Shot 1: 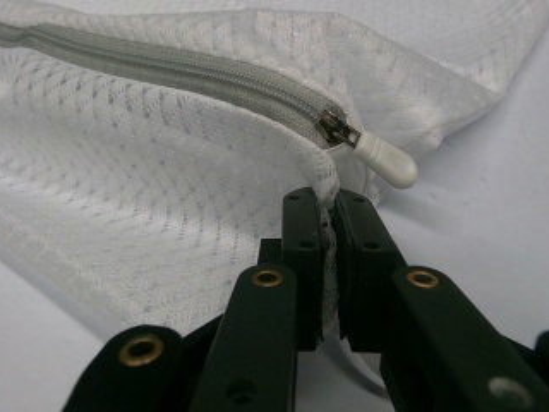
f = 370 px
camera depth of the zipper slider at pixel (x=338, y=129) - 117 mm.
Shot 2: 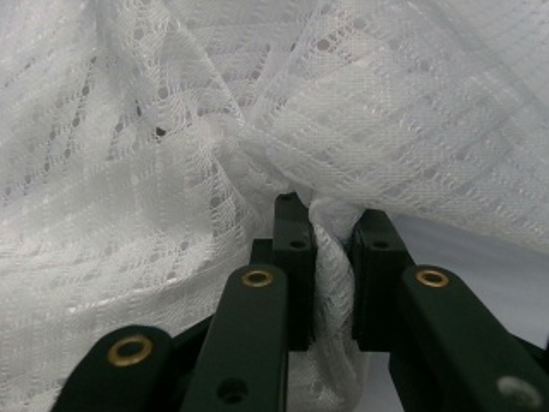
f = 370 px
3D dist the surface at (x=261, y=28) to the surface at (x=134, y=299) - 104 mm.
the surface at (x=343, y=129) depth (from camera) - 102 mm.
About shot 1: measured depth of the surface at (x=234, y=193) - 133 mm.
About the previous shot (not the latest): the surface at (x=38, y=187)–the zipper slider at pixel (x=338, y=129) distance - 131 mm.
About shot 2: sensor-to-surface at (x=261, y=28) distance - 137 mm.
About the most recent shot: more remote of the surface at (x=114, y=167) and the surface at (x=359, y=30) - The surface at (x=114, y=167).
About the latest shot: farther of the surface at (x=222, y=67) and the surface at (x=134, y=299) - The surface at (x=222, y=67).
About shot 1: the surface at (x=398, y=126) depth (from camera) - 141 mm.
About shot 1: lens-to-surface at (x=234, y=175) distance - 132 mm.
